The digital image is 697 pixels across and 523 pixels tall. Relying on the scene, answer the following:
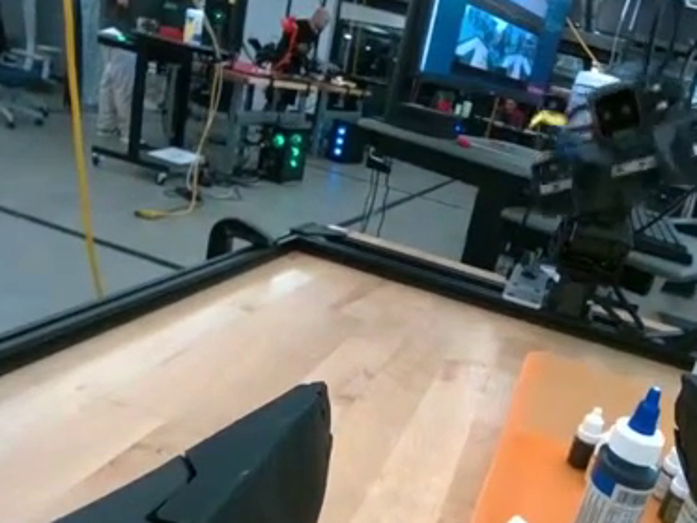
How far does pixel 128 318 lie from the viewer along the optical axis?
0.537 metres

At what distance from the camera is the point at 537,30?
59.88 inches

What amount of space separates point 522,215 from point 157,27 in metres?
3.461

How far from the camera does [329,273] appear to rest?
75.4cm

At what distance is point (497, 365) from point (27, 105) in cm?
529.5

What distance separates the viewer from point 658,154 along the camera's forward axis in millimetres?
516

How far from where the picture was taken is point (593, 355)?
0.655 meters

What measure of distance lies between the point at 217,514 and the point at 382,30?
507.8 centimetres

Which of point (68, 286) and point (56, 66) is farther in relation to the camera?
point (56, 66)

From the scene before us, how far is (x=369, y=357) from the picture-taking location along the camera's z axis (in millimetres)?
553

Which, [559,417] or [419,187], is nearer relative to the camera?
[559,417]

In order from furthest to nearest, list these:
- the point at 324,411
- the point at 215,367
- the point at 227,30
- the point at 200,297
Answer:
the point at 227,30 > the point at 200,297 > the point at 215,367 > the point at 324,411

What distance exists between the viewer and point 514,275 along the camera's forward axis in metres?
0.787

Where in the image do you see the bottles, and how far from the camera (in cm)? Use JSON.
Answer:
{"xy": [634, 490], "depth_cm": 30.0}

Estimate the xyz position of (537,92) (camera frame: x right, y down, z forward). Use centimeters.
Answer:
(52.7, -47.2, 164.6)

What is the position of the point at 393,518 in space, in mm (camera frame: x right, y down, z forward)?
(27, 153, 353)

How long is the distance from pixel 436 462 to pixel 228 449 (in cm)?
36.4

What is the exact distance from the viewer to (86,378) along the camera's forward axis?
0.448 m
